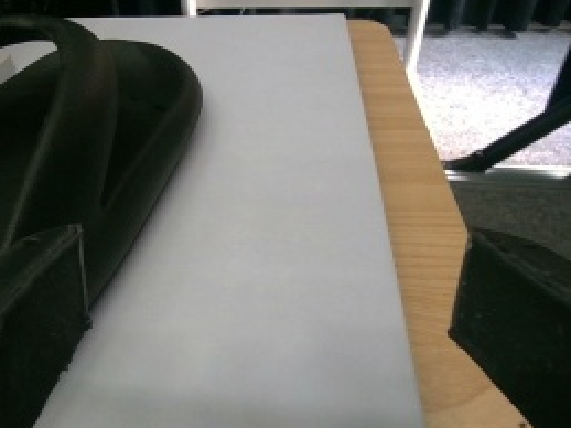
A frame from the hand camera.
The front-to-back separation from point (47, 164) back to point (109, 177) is 3.1 cm.
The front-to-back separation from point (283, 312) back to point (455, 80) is 161.8 cm.
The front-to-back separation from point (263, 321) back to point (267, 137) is 9.1 cm.
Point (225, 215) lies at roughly 20.0 cm from the camera.
